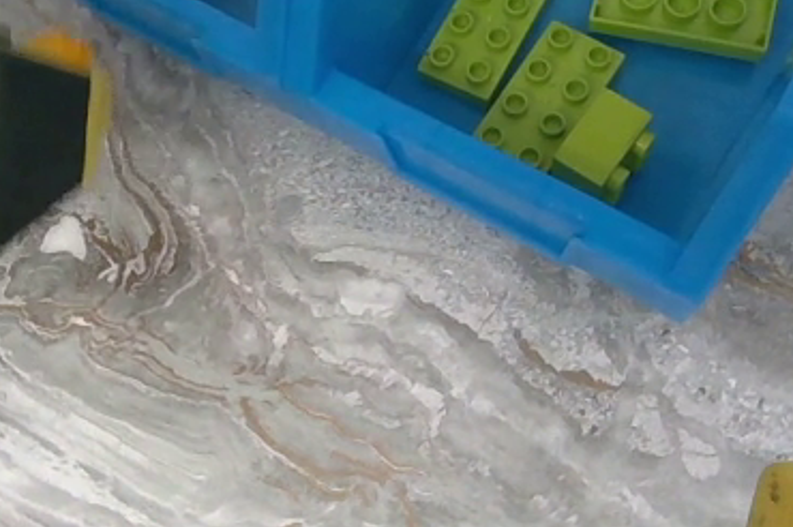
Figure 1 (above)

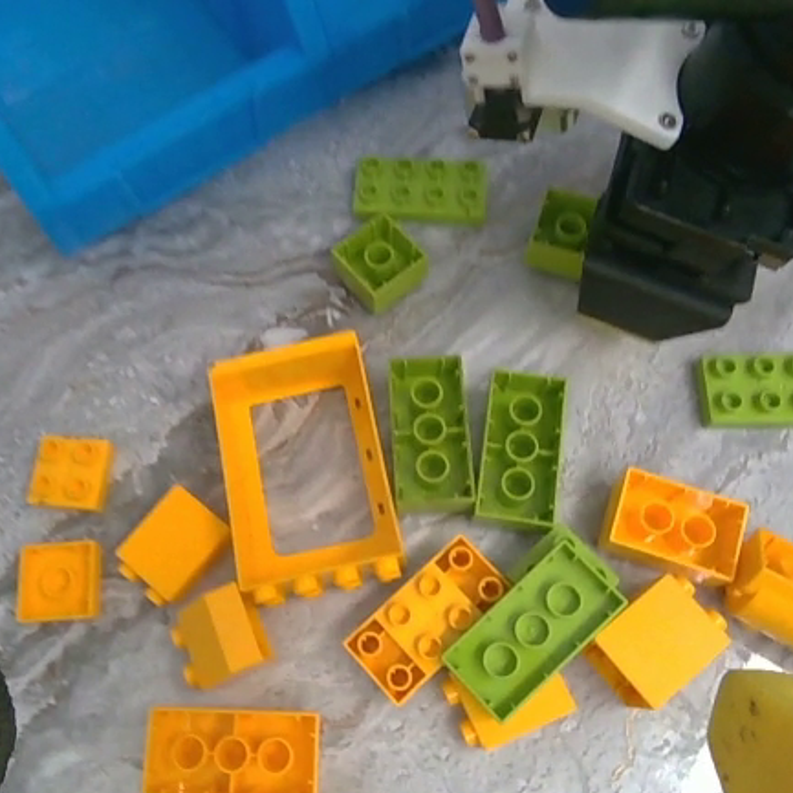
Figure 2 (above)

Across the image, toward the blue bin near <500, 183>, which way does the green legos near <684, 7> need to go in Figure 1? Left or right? left
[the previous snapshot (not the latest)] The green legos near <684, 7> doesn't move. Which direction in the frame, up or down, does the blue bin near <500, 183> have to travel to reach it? up
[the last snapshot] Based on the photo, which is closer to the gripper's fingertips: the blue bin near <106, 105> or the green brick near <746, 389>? the green brick
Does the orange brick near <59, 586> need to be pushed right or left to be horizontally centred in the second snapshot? right
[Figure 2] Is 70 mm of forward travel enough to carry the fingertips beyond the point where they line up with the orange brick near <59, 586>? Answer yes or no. no
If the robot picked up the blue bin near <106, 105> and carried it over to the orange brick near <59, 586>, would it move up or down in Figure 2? down
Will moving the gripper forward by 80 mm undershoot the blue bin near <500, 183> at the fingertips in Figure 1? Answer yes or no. yes
